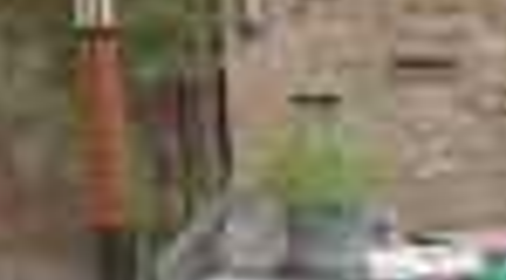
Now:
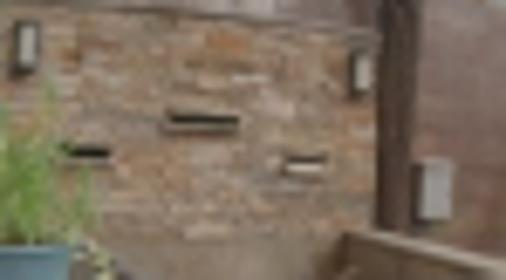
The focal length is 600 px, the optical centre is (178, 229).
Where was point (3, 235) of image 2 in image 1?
[324, 208]
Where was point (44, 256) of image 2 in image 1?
[354, 221]
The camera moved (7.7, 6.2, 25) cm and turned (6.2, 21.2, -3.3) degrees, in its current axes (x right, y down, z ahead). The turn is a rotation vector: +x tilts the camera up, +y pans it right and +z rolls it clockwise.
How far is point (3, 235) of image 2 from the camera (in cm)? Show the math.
Match in image 1: (324, 208)
Lens distortion: too large to triangulate
Depth ≈ 65.0 cm
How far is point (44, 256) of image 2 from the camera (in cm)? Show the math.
Match in image 1: (354, 221)
Lens distortion: too large to triangulate
Depth ≈ 65.0 cm
